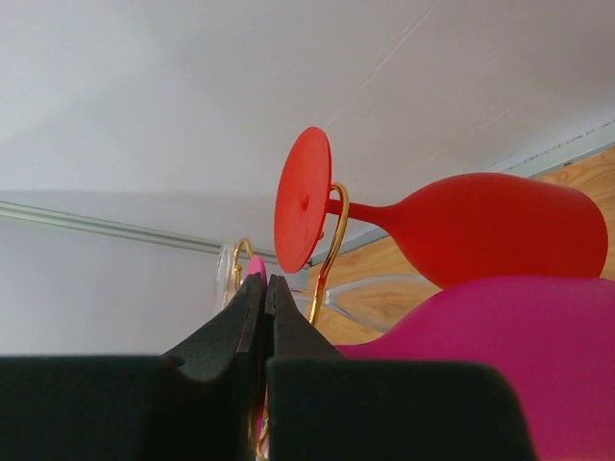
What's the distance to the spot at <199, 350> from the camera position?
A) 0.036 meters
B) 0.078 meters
B) 0.078 meters
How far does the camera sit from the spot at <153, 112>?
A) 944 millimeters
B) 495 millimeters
B) 495 millimeters
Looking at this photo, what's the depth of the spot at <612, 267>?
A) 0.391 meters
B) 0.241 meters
A) 0.391 meters
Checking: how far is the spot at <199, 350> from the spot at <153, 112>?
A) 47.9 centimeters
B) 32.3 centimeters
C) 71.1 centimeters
A) 47.9 centimeters
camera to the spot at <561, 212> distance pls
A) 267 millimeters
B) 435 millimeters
A) 267 millimeters
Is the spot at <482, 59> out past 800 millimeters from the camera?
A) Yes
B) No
B) No
